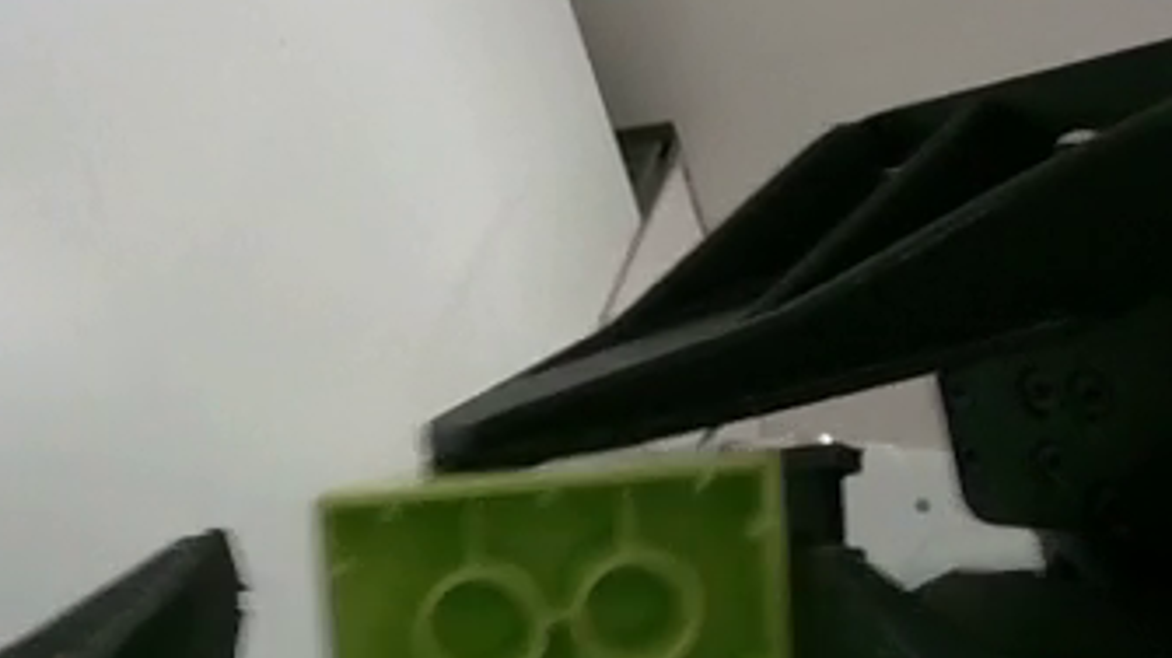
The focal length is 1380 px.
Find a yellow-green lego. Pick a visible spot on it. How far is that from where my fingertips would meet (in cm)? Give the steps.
Where the fingertips would meet: at (507, 568), depth ≈ 14.9 cm
Yellow-green lego: at (537, 624), depth ≈ 14.2 cm
Forward = object depth − fingertip depth = 14.2 − 14.9 = -0.7 cm
Right of the fingertips ≈ 0.3 cm
Down from the fingertips ≈ 0.5 cm
Straight-line distance = √(forward² + right² + down²) = √((-0.7)² + 0.3² + 0.5²) = 0.9 cm
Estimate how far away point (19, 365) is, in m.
0.374
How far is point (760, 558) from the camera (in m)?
0.142
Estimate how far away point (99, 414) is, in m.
0.401
